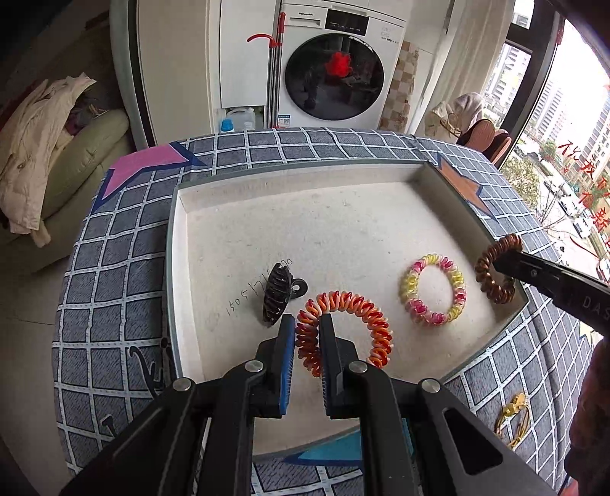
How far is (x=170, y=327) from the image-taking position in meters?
0.12

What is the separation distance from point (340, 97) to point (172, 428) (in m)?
1.28

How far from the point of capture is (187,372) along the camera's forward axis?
0.11 m

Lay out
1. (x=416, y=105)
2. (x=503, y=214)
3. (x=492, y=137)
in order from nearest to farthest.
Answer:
(x=503, y=214), (x=492, y=137), (x=416, y=105)

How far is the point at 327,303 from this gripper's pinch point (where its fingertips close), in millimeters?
16

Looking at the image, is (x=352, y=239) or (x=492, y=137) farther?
(x=492, y=137)

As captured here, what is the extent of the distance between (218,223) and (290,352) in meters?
0.15

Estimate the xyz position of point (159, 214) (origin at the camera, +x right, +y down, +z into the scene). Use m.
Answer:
(-0.152, -0.048, 0.205)

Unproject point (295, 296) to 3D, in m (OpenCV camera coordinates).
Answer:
(-0.009, 0.025, 0.166)

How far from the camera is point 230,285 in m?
0.17

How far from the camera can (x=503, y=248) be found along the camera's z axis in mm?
116

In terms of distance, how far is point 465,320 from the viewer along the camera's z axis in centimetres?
17.4

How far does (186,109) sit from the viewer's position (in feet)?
2.19

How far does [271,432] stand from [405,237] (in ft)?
0.67

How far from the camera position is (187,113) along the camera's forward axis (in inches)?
26.91

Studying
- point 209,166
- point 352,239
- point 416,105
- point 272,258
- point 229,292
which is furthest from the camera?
point 416,105

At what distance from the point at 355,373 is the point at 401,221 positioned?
19.4 cm

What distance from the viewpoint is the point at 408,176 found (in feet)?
0.87

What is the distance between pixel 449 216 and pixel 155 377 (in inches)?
12.93

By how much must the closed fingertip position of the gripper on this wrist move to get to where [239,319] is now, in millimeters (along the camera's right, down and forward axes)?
(-47, 6, 27)

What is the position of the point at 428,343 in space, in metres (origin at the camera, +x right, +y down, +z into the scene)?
(0.095, 0.065, 0.160)

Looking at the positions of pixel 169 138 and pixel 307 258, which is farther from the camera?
pixel 169 138

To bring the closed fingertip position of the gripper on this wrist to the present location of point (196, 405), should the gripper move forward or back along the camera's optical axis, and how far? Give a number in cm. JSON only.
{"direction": "back", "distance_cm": 7.0}

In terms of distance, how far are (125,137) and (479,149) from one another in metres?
1.44

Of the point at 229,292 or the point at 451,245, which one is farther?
the point at 451,245

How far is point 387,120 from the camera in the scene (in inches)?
45.85

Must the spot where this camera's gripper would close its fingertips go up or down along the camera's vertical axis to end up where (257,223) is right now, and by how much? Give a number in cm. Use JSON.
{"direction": "up", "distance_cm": 6.9}
